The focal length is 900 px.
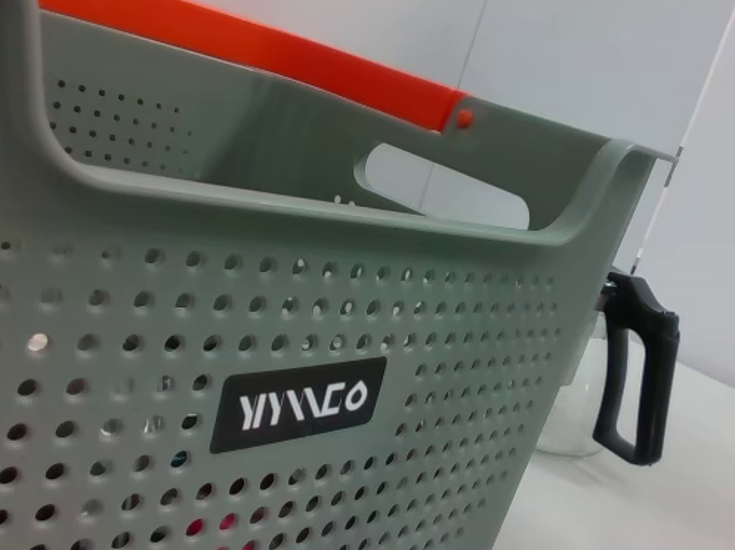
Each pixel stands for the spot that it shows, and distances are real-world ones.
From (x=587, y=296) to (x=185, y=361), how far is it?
0.184 meters

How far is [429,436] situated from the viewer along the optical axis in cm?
29.5

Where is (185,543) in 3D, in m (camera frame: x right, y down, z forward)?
(-0.046, 0.068, 0.231)

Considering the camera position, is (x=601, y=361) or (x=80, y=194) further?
(x=601, y=361)

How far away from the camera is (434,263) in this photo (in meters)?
0.259

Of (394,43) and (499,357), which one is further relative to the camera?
(394,43)

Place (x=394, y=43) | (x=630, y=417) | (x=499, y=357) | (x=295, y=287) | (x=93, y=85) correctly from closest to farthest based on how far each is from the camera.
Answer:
(x=295, y=287), (x=499, y=357), (x=93, y=85), (x=394, y=43), (x=630, y=417)

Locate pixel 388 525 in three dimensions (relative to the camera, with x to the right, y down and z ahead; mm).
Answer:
(7, 82, 296)

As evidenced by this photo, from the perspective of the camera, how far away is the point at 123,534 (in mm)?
219

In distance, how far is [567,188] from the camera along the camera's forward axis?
39.1cm

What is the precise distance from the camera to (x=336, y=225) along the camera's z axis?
0.220m

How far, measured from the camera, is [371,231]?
23.2cm

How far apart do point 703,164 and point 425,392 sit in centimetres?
72.5

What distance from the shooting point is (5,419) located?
186mm

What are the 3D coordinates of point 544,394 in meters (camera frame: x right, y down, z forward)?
(0.069, 0.046, 0.350)

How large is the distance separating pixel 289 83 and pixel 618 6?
367mm

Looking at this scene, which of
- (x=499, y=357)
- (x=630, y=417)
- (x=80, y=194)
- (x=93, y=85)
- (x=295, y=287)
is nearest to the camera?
(x=80, y=194)

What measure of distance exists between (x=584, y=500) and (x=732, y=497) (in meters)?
0.140

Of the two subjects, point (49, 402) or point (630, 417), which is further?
point (630, 417)

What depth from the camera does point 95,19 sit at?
43.3cm

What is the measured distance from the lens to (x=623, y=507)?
1.701ft

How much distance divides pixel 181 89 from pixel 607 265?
0.242 m

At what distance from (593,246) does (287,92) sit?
8.87 inches
